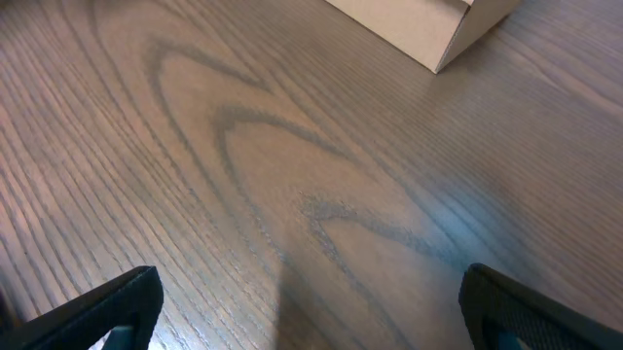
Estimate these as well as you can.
What's the sideways correction so the jaws line up with the box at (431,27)?
A: left by 8.9 centimeters
B: right by 8.9 centimeters
B
What's the distance to the box from the camera position?
A: 23.1 centimeters
B: 52.7 centimeters
C: 34.9 centimeters
A
Camera frame question: should the TCP go up or down to point at the box?
A: down
B: up
B
